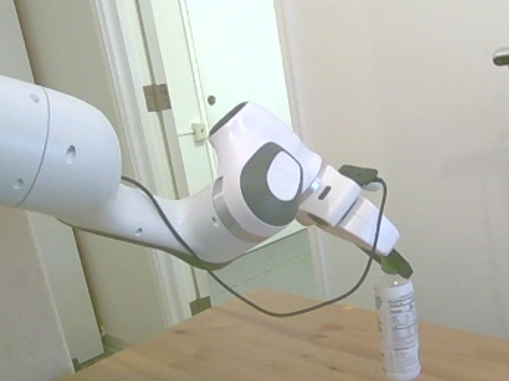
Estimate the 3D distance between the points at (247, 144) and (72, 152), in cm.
23.2
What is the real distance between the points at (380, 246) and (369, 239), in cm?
1.8
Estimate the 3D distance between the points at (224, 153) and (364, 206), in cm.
18.3
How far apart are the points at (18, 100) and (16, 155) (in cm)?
4.4
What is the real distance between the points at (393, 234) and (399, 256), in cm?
10.6
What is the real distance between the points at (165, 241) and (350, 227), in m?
0.224
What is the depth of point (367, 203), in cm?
73.5
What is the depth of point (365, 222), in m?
0.733
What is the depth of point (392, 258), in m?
0.840
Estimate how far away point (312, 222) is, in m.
0.769
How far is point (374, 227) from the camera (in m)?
0.737
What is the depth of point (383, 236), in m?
0.742
